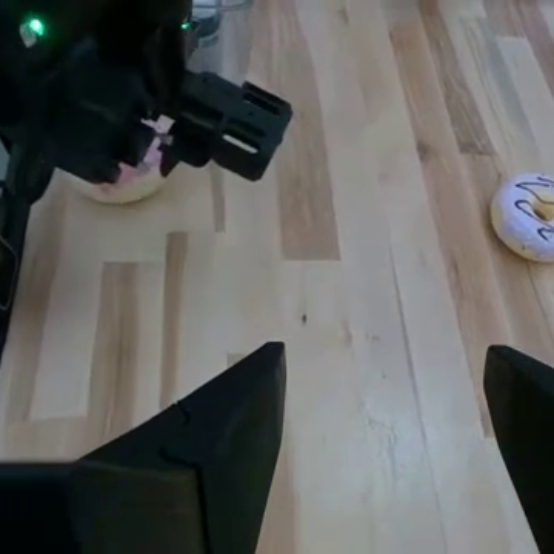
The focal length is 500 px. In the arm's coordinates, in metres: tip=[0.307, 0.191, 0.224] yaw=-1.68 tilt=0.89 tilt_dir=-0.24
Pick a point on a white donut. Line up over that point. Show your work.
White donut: at (536, 208)
Going straight down, the gripper lands at: (296, 495)
Error right in the picture ≈ 0.195 m
Error up in the picture ≈ 0.232 m
Picture right, in the arm's axes = (cos(yaw), sin(yaw)) = (cos(-1.68), sin(-1.68)) = (-0.109, -0.994)
Picture up, in the arm's axes = (-sin(yaw), cos(yaw)) = (0.994, -0.109)
Move = error right × picture right + error up × picture up = 0.195 × (-0.109, -0.994) + 0.232 × (0.994, -0.109) = (0.209, -0.219) m
New position = tip + move = (0.307, 0.191) + (0.209, -0.219) = (0.516, -0.028) m
Length of the move = √(0.209² + (-0.219)²) = 0.303 m
Lined up already (within 0.02 m)? 0.303 ≥ 0.02, so no
